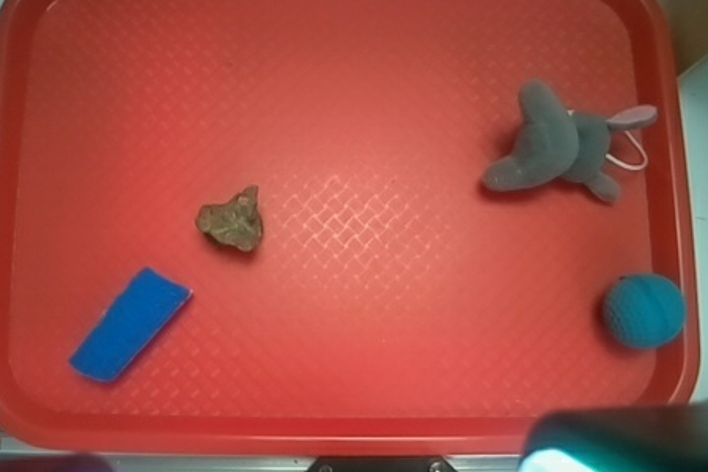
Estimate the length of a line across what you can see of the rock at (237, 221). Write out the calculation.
True span ≈ 3.2 cm
Edge pixels: (199, 228), (259, 218)
Span in pixels = √((259 - 199)² + (228 - 218)²) = 61 px
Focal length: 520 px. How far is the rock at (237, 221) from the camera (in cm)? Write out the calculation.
Depth = focal length × true span / span in pixels = 520 × 3.2 / 61 = 27.3 cm
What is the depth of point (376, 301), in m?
0.296
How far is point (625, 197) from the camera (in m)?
0.301
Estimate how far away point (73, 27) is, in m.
0.312
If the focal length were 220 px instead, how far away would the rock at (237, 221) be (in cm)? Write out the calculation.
Depth = focal length × true span / span in pixels = 220 × 3.2 / 61 = 11.5 cm
